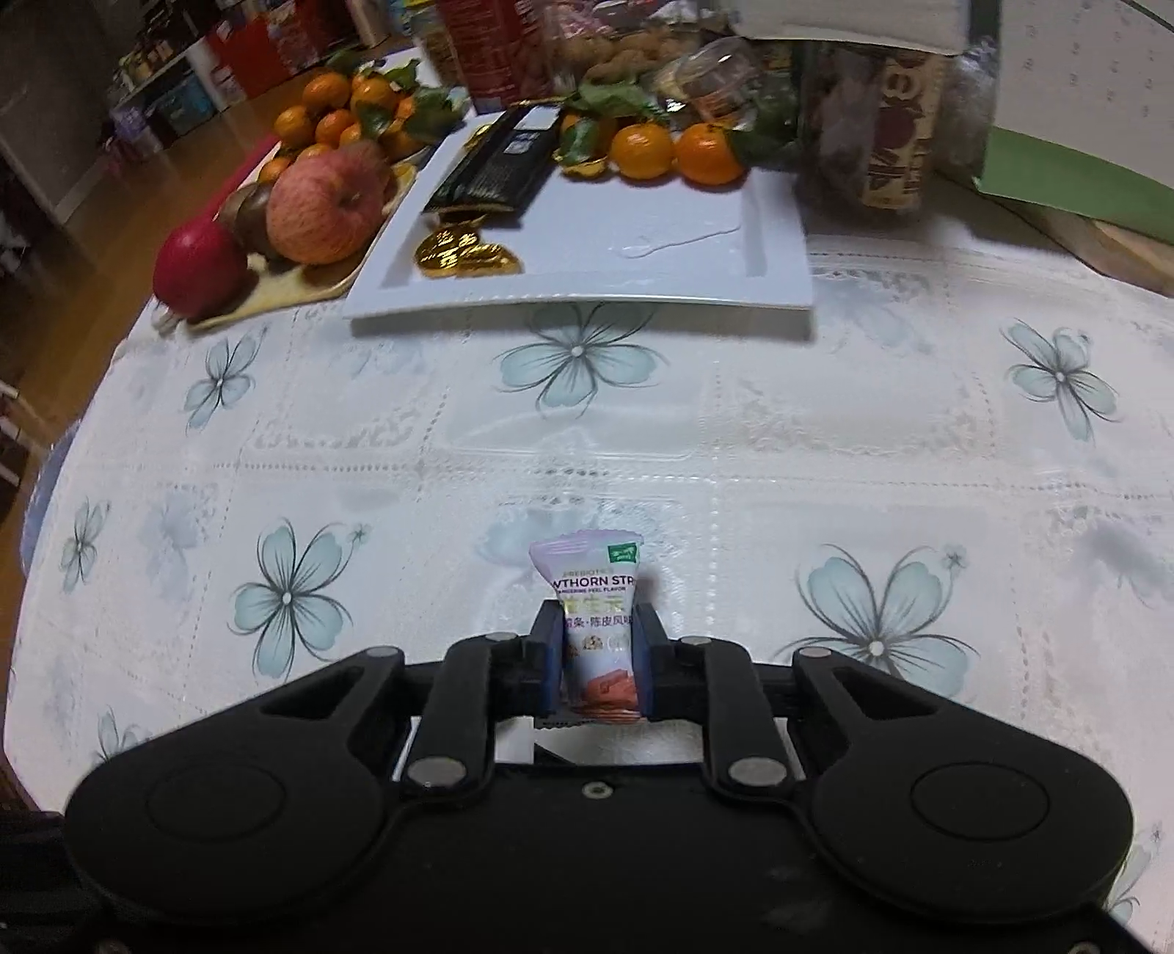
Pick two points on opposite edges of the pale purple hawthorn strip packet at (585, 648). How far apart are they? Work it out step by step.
Physical span ~ 5.0 cm
Opposite edges: (585, 530), (586, 716)
Apparent span = sqrt((586 - 585)**2 + (716 - 530)**2) = 186 px
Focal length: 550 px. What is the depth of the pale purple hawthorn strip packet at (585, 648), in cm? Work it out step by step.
Distance from the camera = focal length * physical span / apparent span = 550 * 5.0 / 186 = 14.8 cm
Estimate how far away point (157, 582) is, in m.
0.243
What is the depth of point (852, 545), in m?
0.195
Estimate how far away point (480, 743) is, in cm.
6.3
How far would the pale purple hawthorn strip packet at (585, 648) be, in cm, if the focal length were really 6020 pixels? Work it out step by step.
Distance from the camera = focal length * physical span / apparent span = 6020 * 5.0 / 186 = 161.8 cm
